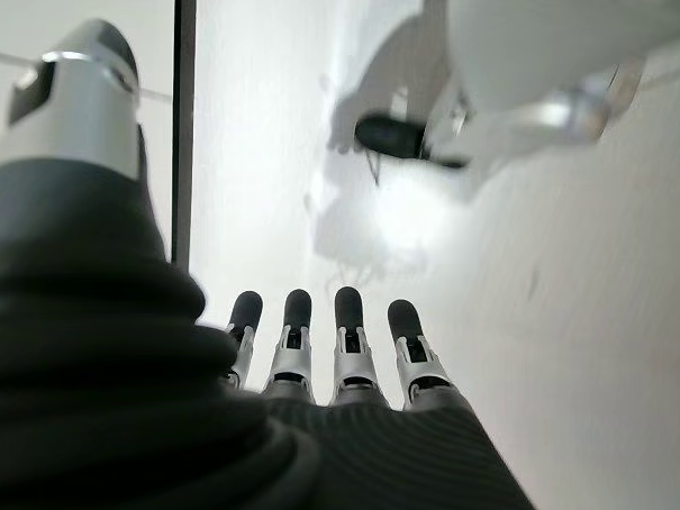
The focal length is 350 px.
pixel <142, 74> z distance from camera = 43.0 cm
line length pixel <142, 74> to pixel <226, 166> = 19.3 cm
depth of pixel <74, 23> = 32.8 cm
